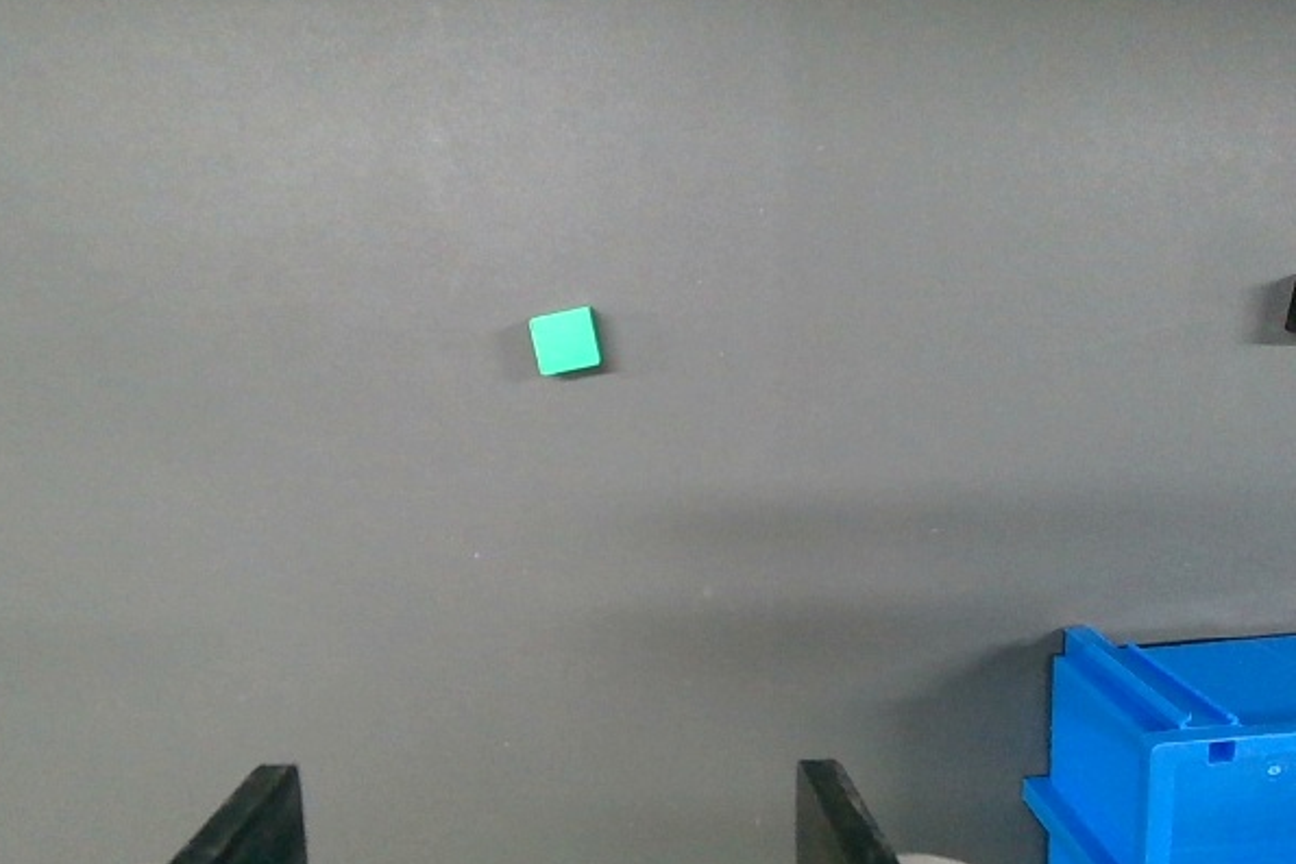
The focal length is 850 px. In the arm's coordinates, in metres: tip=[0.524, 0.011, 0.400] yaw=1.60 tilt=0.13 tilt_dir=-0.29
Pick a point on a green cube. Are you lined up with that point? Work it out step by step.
Green cube: pixel (563, 336)
Spot straight below the gripper: (615, 464)
Offset right in the picture ~ -0.029 m
Offset up in the picture ~ 0.085 m
Picture right, in the arm's axes = (cos(yaw), sin(yaw)) = (cos(1.60), sin(1.60)) = (-0.029, 1.000)
Picture up, in the arm's axes = (-sin(yaw), cos(yaw)) = (-1.000, -0.029)
Move = offset right * picture right + offset up * picture up = -0.029 * (-0.029, 1.000) + 0.085 * (-1.000, -0.029) = (-0.084, -0.031) m
Target = tip + move = (0.524, 0.011) + (-0.084, -0.031) = (0.440, -0.020) m
Length of the move = sqrt((-0.084)**2 + (-0.031)**2) = 0.090 m
Lined up (within 0.02 m)? 0.090 >= 0.02, so no
